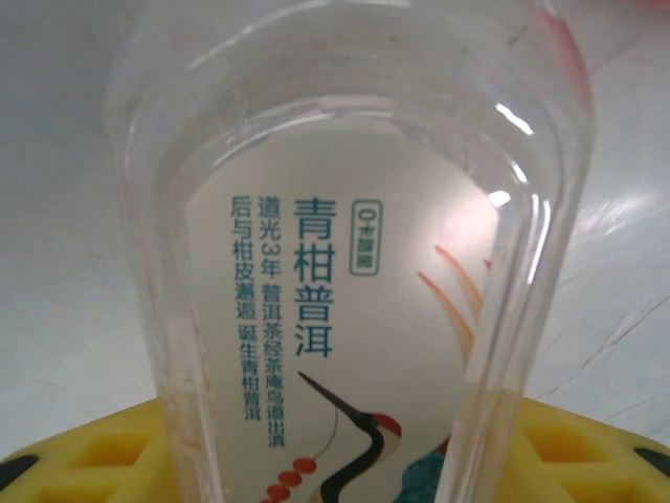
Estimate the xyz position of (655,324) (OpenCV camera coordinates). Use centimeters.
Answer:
(11.6, 2.5, 14.5)

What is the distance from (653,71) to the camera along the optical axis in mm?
123

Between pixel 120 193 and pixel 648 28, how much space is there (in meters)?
0.175

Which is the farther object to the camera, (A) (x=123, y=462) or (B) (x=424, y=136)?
(B) (x=424, y=136)

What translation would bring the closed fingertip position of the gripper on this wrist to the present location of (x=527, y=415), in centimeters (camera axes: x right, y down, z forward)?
(3.5, -0.6, -1.9)

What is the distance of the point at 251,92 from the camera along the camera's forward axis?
0.435ft

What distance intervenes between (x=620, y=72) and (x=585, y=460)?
11.5cm

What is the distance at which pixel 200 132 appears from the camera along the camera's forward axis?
136mm

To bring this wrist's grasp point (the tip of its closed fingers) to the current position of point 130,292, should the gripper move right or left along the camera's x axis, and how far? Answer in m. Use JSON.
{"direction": "left", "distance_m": 0.076}

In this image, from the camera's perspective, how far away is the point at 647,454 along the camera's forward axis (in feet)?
0.200

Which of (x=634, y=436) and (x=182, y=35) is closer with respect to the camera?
(x=634, y=436)

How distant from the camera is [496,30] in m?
0.123

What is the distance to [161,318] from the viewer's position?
6.14 inches

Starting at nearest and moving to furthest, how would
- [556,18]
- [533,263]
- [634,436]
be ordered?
[634,436] < [556,18] < [533,263]

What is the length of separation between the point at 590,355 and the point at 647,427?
0.039 metres

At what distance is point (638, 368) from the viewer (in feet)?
0.491

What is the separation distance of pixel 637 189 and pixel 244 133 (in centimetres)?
13.0

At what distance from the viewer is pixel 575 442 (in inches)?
2.73

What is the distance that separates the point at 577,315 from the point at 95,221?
176 millimetres

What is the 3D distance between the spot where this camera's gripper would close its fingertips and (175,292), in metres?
0.085

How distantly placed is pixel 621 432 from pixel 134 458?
8.2 cm

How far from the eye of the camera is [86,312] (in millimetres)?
157

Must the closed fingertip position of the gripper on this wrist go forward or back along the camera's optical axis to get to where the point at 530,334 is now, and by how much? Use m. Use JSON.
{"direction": "forward", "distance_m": 0.057}

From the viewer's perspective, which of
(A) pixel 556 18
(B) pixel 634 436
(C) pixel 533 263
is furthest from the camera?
(C) pixel 533 263

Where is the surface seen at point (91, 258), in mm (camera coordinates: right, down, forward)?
(-88, 2, 151)

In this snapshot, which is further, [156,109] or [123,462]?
[156,109]

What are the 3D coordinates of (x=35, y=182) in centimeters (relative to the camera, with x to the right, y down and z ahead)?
(-10.5, -2.5, 14.5)
